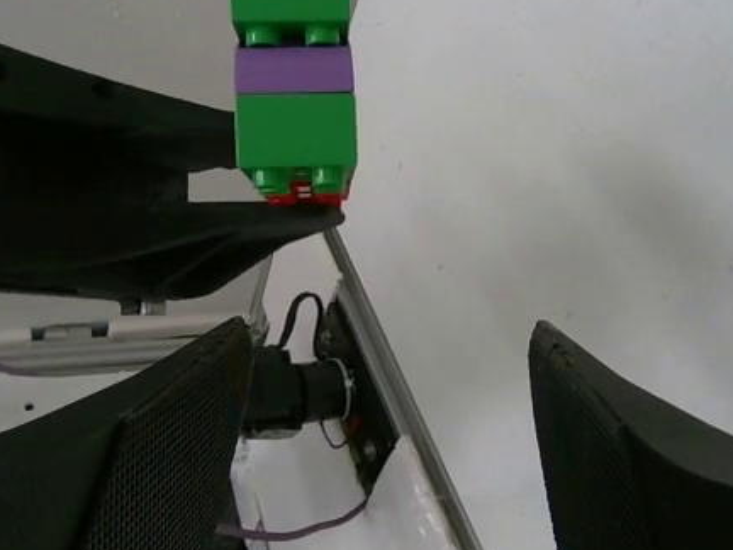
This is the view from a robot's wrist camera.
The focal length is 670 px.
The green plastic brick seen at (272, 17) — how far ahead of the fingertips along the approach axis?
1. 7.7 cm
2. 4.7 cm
1. 7.7 cm
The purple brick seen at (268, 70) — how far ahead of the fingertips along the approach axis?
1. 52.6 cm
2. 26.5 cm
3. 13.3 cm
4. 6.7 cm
4. 6.7 cm
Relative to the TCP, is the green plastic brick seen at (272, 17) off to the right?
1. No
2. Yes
1. No
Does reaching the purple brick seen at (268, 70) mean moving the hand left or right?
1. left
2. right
1. left
